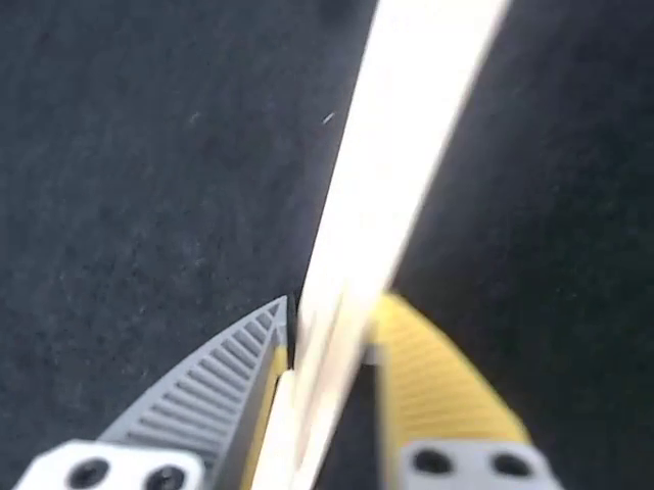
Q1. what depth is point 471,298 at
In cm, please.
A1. 11.0

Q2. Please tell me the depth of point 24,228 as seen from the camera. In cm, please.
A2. 11.4

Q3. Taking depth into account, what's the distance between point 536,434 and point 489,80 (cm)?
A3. 8.7

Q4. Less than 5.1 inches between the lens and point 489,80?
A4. yep

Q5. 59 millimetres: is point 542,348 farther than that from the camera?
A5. yep

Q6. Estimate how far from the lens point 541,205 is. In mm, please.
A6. 104

